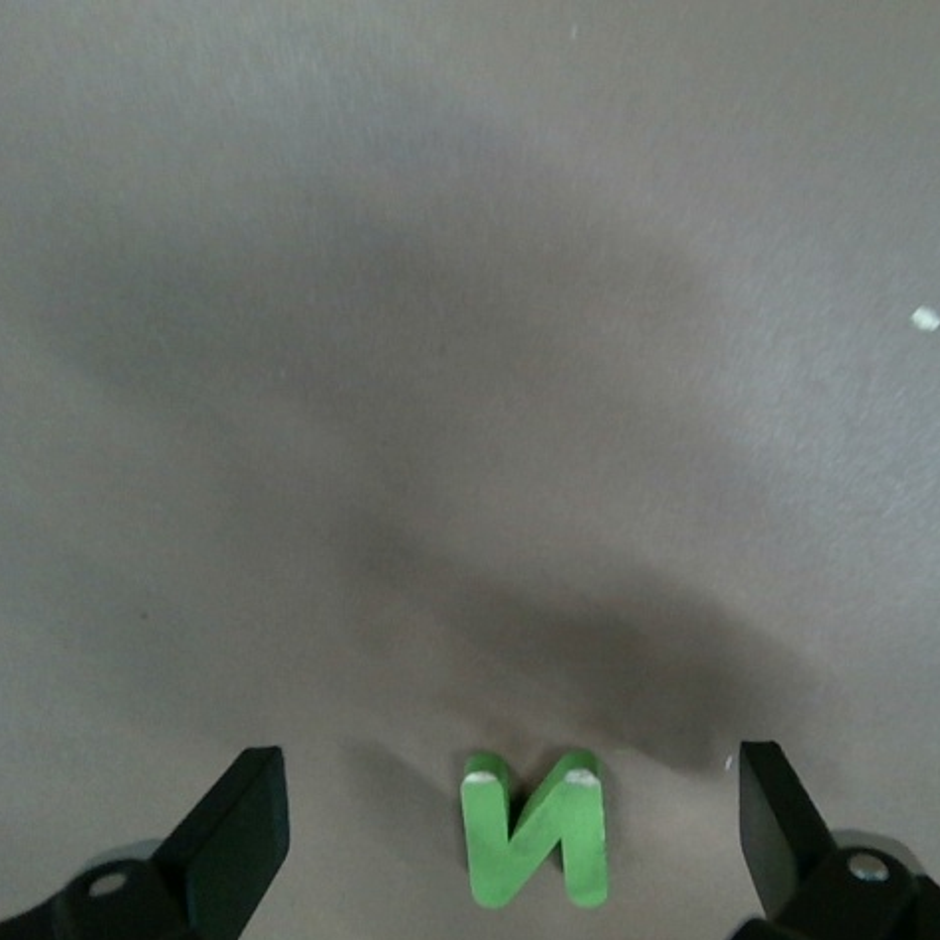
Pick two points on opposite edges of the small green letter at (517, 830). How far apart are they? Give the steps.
Physical size ≈ 2.9 cm
Edge pixels: (467, 832), (604, 829)
Size in the image = √((604 − 467)² + (832 − 829)²) = 137 px
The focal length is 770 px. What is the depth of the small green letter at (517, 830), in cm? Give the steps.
Distance from the camera = focal length × physical size ÷ size in the image = 770 × 2.9 ÷ 137 = 16.3 cm
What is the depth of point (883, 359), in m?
0.146
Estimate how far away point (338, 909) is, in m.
0.175
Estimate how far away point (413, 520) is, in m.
0.157
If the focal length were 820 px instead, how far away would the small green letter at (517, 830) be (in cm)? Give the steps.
Distance from the camera = focal length × physical size ÷ size in the image = 820 × 2.9 ÷ 137 = 17.4 cm
